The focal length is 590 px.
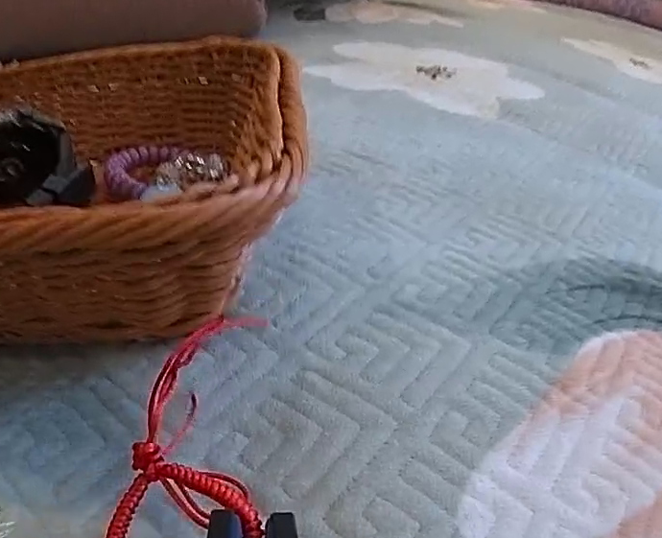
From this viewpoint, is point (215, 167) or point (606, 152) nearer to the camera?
point (215, 167)

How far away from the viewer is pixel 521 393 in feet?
0.59

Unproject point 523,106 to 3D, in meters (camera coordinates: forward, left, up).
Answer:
(0.425, -0.148, 0.127)

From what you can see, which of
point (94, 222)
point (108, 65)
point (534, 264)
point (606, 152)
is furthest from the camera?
point (606, 152)

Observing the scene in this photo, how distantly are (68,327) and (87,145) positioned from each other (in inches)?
5.67

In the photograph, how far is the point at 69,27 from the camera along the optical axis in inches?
20.41

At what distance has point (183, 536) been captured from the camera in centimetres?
13.5

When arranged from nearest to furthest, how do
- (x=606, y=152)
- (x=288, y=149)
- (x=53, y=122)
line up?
(x=288, y=149), (x=53, y=122), (x=606, y=152)

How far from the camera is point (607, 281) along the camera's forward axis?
23.8 centimetres

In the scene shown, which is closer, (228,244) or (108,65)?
(228,244)

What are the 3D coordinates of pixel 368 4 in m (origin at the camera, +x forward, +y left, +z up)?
(0.774, -0.062, 0.376)

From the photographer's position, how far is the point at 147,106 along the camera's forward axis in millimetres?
289

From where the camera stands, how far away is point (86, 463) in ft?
0.49

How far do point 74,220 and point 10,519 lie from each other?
0.272 feet

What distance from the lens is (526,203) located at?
289 mm

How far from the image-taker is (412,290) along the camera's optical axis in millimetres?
222

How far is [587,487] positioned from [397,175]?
192 millimetres

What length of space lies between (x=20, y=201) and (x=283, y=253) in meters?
0.12

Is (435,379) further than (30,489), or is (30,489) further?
(435,379)

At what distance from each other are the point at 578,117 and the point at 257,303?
1.091 feet

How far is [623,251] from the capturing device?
0.26 meters

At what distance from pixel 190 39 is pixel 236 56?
1.018ft

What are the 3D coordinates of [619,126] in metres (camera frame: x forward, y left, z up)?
(0.422, -0.230, 0.121)
